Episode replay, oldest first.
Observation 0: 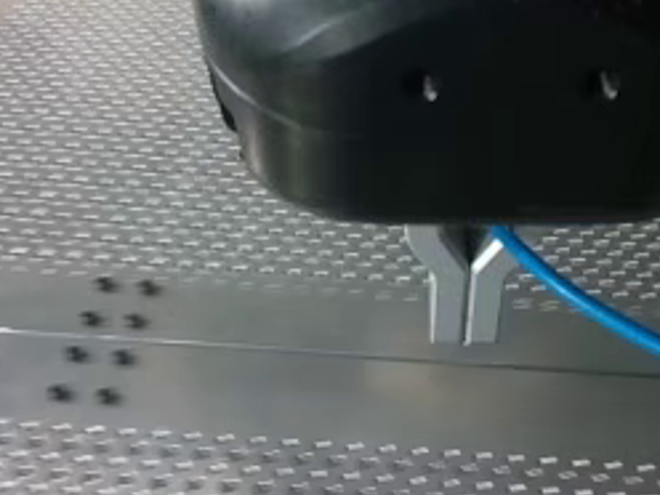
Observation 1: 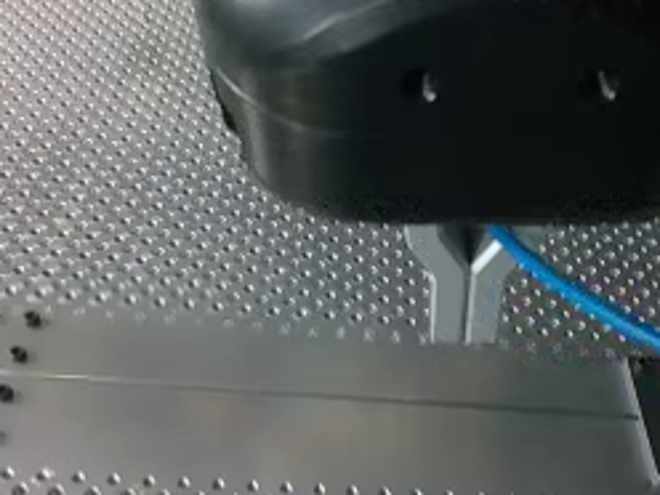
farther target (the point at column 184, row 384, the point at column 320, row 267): The point at column 320, row 267
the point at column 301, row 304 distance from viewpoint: 23.3 inches
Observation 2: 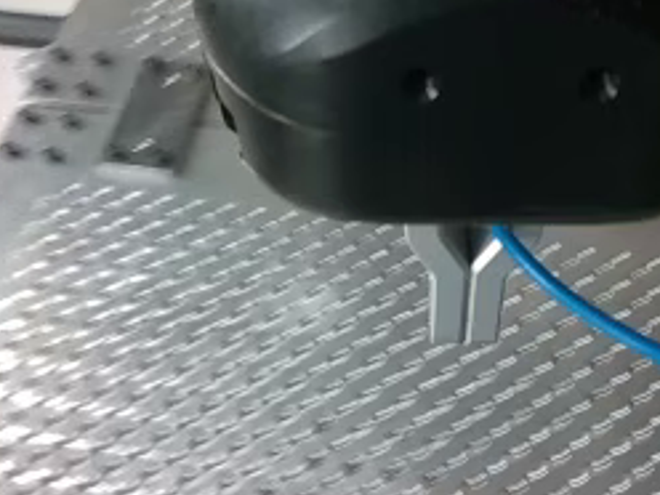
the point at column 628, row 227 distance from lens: 18.4 inches
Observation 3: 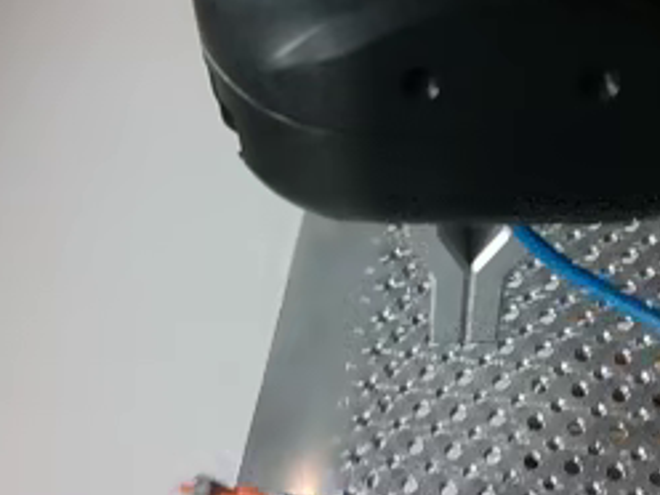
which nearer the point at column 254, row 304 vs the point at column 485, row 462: The point at column 485, row 462
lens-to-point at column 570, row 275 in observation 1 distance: 24.9 inches
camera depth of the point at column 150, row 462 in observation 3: 17.6 inches
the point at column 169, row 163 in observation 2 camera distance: 20.9 inches
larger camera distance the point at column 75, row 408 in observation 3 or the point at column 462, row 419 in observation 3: The point at column 75, row 408 in observation 3
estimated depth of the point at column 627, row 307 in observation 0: 22.1 inches
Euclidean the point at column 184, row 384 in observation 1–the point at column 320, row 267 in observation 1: 5.6 inches
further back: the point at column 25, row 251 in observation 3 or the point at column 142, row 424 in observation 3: The point at column 25, row 251 in observation 3
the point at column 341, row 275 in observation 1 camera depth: 24.2 inches
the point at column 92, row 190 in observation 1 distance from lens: 26.1 inches
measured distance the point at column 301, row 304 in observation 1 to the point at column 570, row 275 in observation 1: 8.6 inches
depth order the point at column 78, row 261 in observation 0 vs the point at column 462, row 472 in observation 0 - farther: The point at column 78, row 261 in observation 0
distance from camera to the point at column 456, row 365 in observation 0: 21.0 inches
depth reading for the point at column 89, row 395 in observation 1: 20.7 inches
